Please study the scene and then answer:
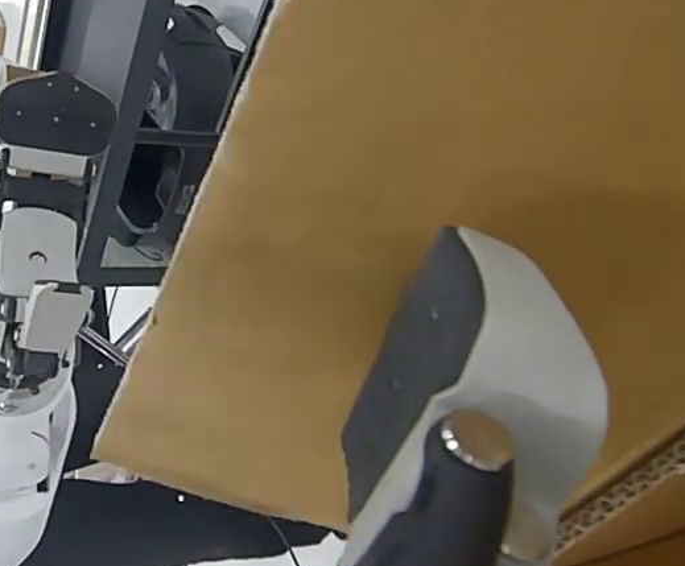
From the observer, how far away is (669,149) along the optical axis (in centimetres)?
11.8

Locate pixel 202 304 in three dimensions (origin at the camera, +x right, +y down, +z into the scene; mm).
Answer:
(-28, 6, 130)

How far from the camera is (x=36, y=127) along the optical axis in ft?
0.87

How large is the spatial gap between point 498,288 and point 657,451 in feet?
0.34

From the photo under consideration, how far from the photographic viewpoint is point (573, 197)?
125mm

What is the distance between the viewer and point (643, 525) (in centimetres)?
23.4

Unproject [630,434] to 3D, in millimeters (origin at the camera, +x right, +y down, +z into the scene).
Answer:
(62, 34, 172)

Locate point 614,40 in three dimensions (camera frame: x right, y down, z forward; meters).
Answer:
(0.040, -0.036, 0.107)

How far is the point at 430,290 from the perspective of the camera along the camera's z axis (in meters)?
0.10

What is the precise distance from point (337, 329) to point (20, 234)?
197mm

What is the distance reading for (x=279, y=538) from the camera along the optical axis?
106.3 centimetres

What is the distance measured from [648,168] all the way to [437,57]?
0.134 feet

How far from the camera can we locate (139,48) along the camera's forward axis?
50.3cm

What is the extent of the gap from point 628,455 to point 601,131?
0.299ft

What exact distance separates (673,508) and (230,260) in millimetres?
173

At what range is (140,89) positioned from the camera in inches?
20.88

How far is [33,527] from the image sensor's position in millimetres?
417

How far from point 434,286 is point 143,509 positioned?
97.0cm
